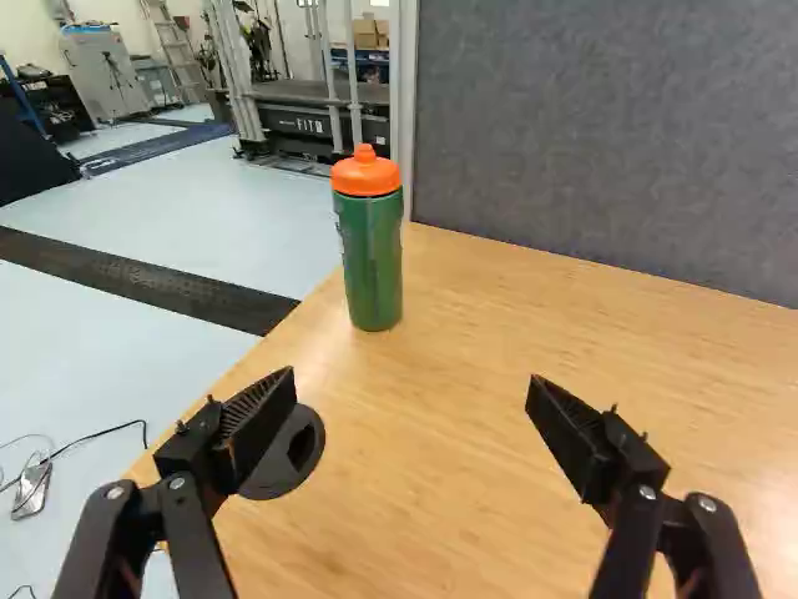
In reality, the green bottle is 6.5 centimetres wide.
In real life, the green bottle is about 22.3 centimetres long.
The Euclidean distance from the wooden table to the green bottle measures 20.7 centimetres.
